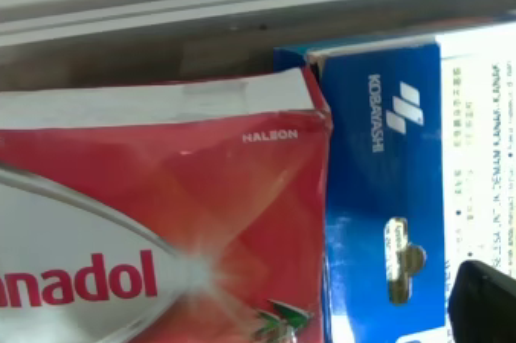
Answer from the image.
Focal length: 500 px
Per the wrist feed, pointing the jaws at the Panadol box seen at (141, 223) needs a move up.
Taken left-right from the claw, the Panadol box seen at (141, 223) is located 0.8 cm left.
